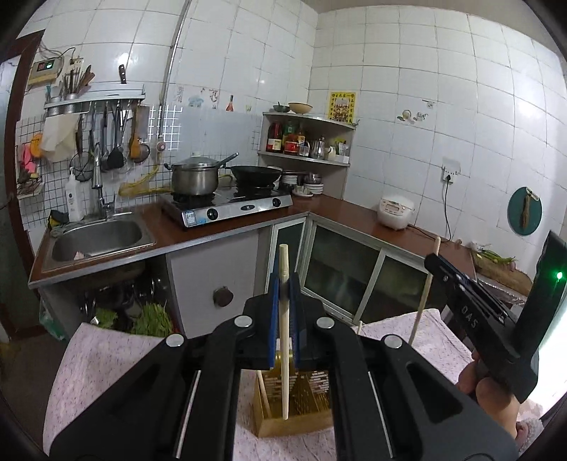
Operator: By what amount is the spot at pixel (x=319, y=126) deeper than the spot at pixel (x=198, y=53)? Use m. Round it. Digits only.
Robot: 0.7
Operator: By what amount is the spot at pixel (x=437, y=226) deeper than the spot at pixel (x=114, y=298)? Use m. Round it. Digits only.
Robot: 0.5
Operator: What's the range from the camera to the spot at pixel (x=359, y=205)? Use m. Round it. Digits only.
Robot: 1.7
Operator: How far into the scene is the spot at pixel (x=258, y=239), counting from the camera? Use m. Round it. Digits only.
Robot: 1.2
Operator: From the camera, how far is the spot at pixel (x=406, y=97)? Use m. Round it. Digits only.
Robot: 1.3
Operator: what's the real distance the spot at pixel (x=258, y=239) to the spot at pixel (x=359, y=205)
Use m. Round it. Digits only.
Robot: 1.0
